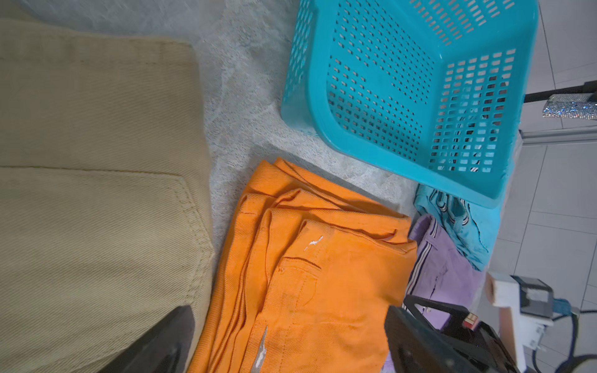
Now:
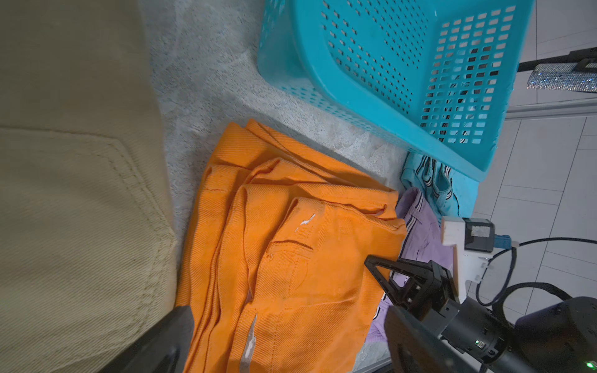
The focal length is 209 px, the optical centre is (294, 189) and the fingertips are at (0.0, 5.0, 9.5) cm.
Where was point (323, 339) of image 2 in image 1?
[327, 356]
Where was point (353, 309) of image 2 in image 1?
[363, 333]
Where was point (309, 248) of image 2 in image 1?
[317, 267]
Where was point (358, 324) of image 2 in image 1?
[372, 347]
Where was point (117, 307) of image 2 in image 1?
[168, 304]
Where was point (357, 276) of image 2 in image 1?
[368, 300]
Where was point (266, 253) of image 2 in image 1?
[278, 267]
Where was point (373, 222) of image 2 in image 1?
[383, 246]
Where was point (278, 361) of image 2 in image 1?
[285, 372]
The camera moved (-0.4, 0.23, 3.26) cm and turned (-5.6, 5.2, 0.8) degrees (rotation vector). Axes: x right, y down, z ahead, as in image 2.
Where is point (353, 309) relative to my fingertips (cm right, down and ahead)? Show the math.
In image 1: (363, 333)
Lens distortion: small, but non-square pixels can throw off triangulation
Depth by eye: about 28.3 cm
Right of the camera: about 8.1 cm
Down from the camera: about 15.3 cm
Offset = (right, down, depth) - fingertips = (8.1, 15.3, 28.3) - (0.0, 5.0, 9.5) = (8.1, 10.3, 18.8) cm
Between the fingers? no
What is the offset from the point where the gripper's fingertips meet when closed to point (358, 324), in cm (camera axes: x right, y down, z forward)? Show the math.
In image 1: (372, 347)
Lens distortion: small, but non-square pixels can throw off triangulation
Depth by eye: about 29.7 cm
Right of the camera: about 9.1 cm
Down from the camera: about 18.0 cm
Offset = (right, down, depth) - fingertips = (9.1, 18.0, 29.7) - (0.0, 5.0, 9.5) = (9.1, 13.0, 20.2) cm
Between the fingers? no
